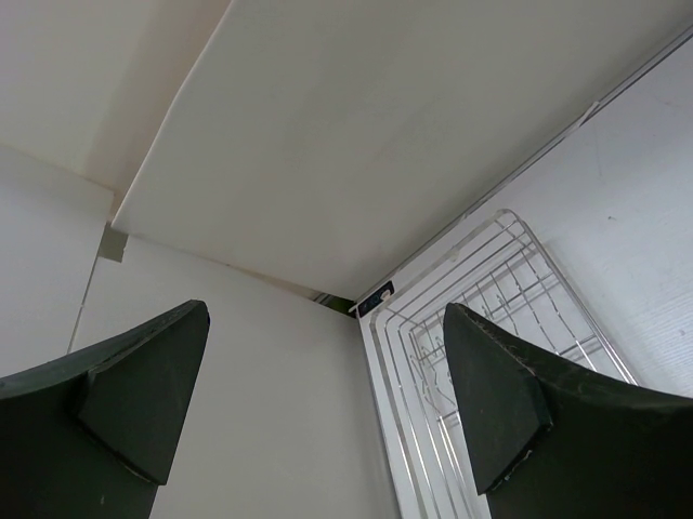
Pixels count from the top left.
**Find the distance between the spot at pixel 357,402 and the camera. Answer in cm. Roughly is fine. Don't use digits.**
eighty-six centimetres

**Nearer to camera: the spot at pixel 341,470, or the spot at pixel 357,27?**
the spot at pixel 357,27

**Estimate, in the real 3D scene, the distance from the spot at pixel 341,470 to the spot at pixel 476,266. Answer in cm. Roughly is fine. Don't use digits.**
forty-two centimetres

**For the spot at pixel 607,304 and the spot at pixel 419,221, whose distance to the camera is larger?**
the spot at pixel 419,221

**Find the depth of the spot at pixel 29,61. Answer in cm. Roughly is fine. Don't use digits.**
fifty-four centimetres

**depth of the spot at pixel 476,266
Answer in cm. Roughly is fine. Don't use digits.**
seventy-four centimetres

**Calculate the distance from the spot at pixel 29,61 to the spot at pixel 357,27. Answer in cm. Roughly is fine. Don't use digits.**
forty-two centimetres

